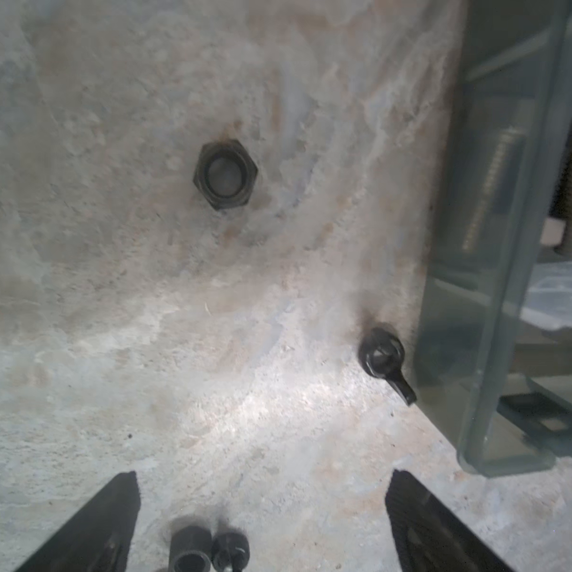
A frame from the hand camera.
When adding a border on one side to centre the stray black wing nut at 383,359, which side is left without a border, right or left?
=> left
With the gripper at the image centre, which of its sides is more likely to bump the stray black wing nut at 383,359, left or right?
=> right
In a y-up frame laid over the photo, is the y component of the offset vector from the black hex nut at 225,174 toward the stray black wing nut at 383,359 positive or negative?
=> negative
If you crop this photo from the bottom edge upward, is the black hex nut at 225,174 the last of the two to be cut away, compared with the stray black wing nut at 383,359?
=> yes
